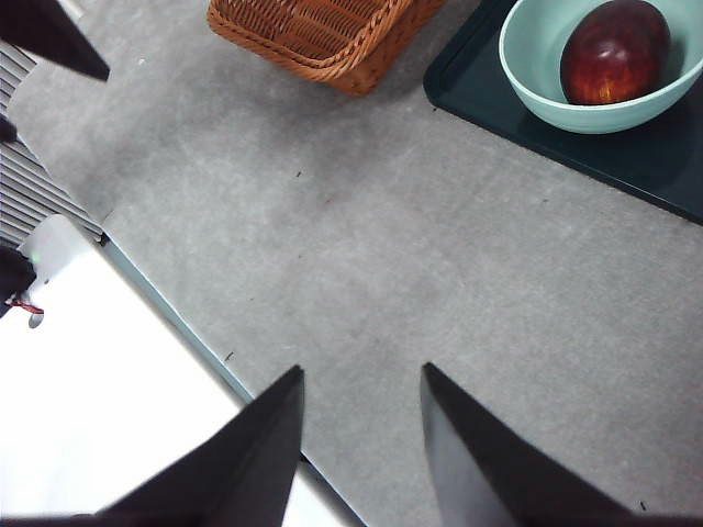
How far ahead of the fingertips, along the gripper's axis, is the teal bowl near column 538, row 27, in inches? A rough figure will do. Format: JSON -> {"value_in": 10}
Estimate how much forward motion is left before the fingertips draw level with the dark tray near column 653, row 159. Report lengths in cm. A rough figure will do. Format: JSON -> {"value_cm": 20}
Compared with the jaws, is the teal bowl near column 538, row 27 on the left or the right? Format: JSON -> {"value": "right"}
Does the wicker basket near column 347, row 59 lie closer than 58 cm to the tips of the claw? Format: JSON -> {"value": true}
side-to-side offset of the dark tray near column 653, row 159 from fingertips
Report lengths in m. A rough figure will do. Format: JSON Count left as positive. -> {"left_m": -0.18}
